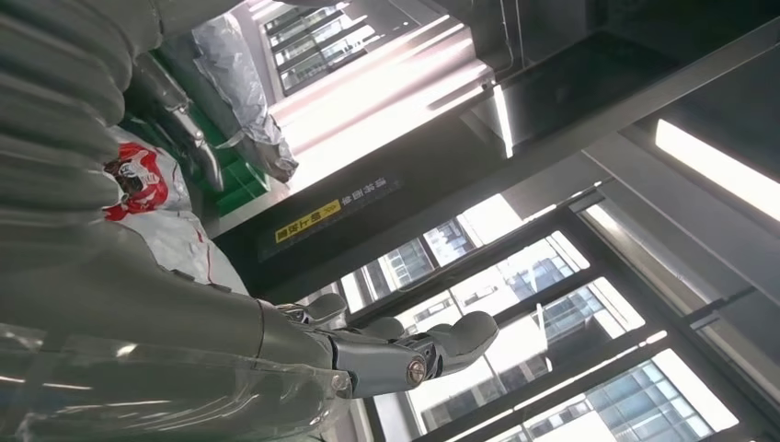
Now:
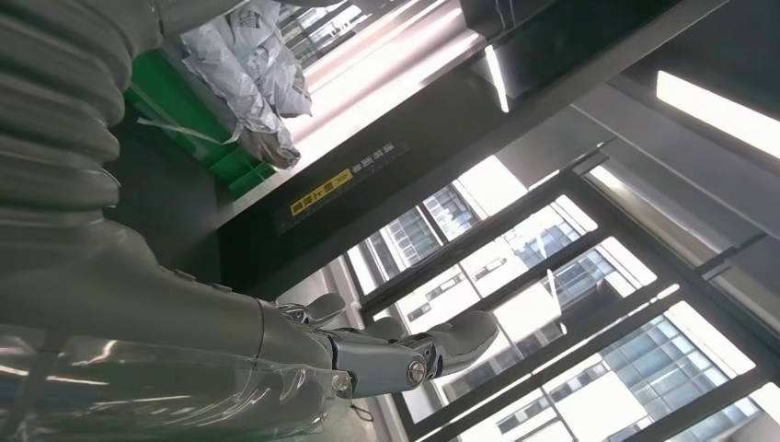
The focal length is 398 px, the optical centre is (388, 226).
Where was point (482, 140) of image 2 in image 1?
[479, 182]
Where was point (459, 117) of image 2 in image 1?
[456, 158]
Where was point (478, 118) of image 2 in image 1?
[475, 162]
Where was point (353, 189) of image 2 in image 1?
[341, 221]
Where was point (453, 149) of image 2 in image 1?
[446, 191]
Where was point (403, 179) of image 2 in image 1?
[393, 216]
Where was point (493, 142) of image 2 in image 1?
[492, 185]
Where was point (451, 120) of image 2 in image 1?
[447, 160]
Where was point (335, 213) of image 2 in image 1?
[321, 244]
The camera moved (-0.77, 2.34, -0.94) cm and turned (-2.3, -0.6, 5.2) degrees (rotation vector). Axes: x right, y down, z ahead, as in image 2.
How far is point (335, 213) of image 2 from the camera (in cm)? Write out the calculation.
Same point in image 1: (321, 244)
Lens distortion: small
Without the rotation = (321, 244) rotated by (2.3, 0.6, -5.2) degrees = (327, 234)
Parallax in y = 234 − 213 = 21 px
Pixels from centre = 234 − 226 = 8 px
Depth = (focal length × move down − pixels from centre × move ahead) ÷ parallax = (398 × 2.34 − 8 × (-0.94)) ÷ 21 = (931.32 − (-7.52)) ÷ 21 = 938.84 ÷ 21 = 44.7 cm
